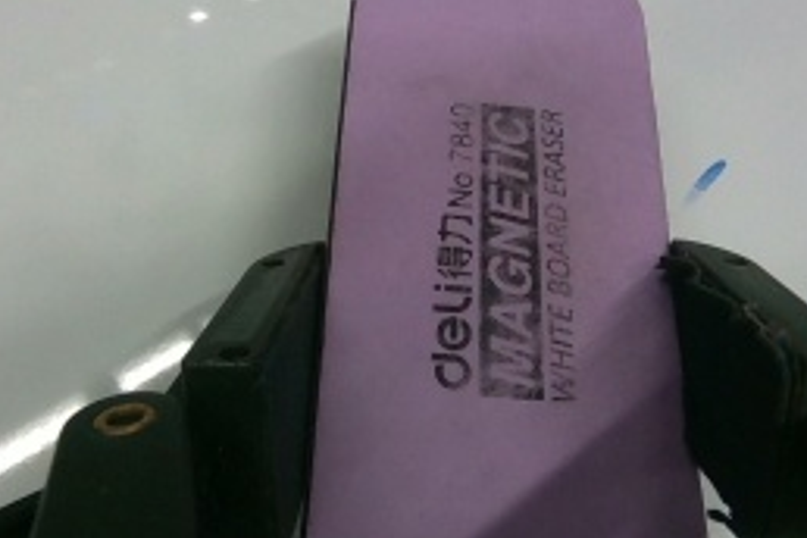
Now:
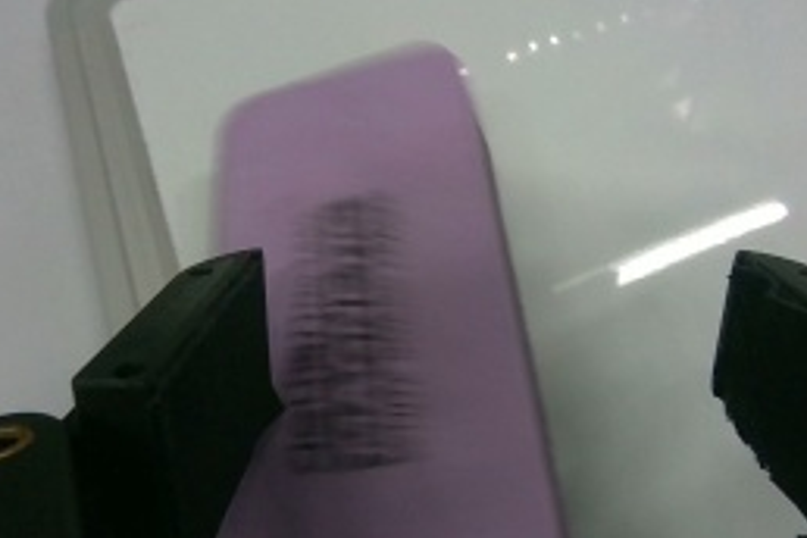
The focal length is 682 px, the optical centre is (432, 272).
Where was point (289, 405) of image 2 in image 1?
moved
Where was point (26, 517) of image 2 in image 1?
on the gripper
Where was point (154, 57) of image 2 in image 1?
out of view
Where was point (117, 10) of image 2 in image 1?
out of view
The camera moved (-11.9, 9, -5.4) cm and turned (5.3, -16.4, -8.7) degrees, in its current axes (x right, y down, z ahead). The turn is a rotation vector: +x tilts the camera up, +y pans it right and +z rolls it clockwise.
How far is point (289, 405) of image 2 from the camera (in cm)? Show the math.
Match in image 1: it moved, so can't triangulate
Estimated depth ≈ 9.4 cm
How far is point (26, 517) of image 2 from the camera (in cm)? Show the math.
Match in image 1: it moves with the camera, so can't triangulate
Estimated depth ≈ 5.5 cm
